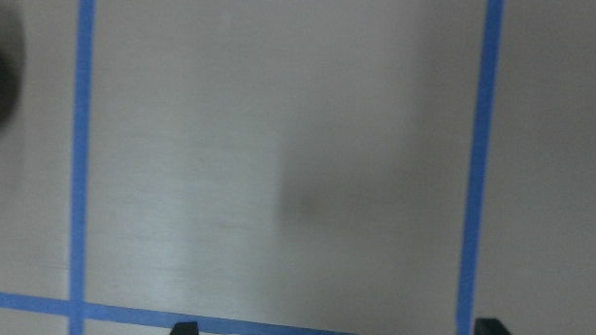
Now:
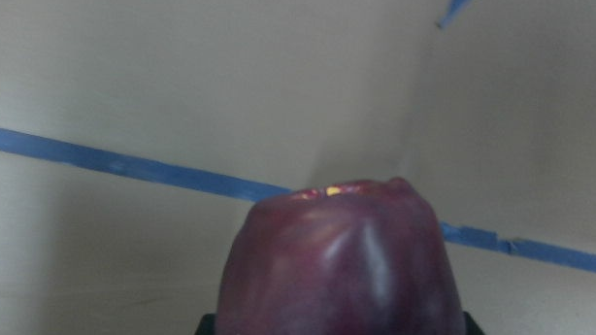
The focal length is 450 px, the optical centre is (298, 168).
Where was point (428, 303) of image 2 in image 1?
out of view
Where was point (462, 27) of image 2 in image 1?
out of view
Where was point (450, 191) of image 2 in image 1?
out of view
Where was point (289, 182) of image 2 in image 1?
out of view
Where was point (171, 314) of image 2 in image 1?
out of view
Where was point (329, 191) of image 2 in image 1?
out of view
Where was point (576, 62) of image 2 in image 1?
out of view
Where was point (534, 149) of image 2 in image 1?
out of view
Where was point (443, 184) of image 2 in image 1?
out of view
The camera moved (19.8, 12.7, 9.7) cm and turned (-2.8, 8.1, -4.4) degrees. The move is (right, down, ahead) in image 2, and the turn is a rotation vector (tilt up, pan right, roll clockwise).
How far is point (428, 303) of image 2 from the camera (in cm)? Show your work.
Same point in image 1: out of view, so can't triangulate
Depth by eye ≈ 14.2 cm
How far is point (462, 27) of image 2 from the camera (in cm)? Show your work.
Same point in image 1: out of view, so can't triangulate
Depth by eye ≈ 22.1 cm
